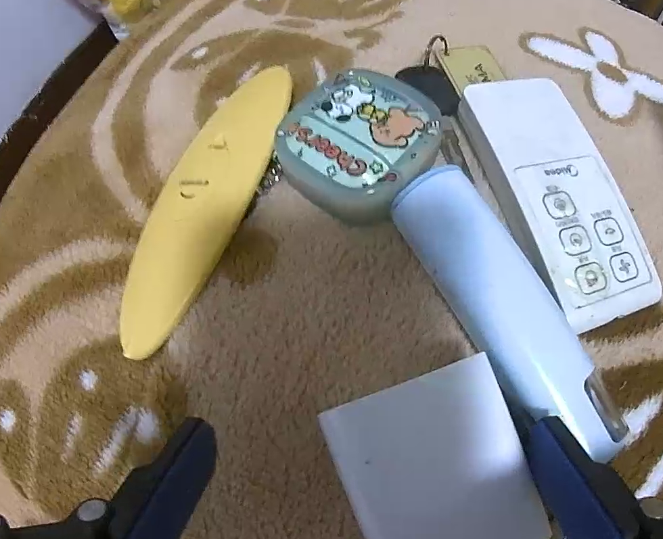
Along the viewing direction, how far away is the point at (281, 140)? 0.150 meters
closest to cam between the point at (242, 511) and the point at (49, 151)? the point at (242, 511)
The point at (170, 308): more than 0.095 meters from the lens or not? Yes or no? yes
what is distance of the point at (100, 377) to the camera 0.150 meters
i need the depth for the point at (471, 460) 0.098 meters
how far the point at (49, 151) from the point at (100, 377) 0.155 meters
